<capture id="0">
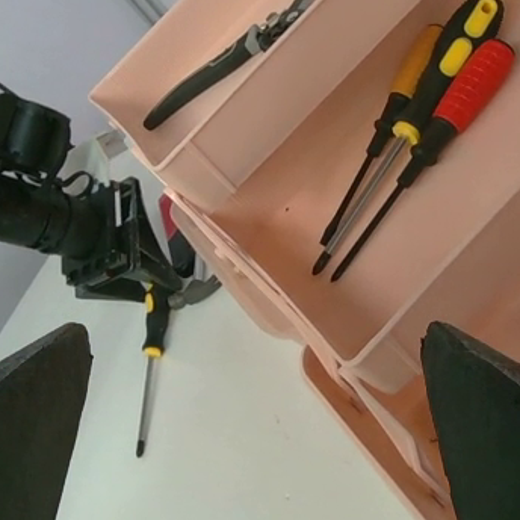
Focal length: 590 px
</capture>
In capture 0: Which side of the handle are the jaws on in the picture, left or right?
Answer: left
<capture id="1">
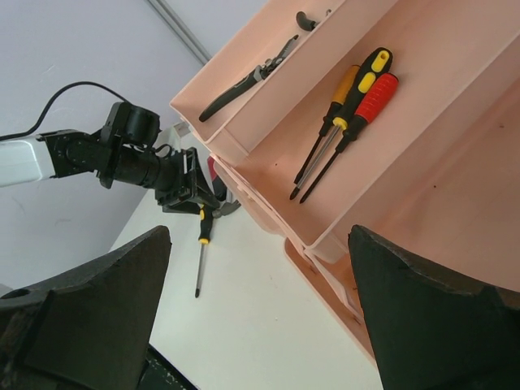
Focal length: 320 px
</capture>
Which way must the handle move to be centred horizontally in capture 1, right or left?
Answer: left
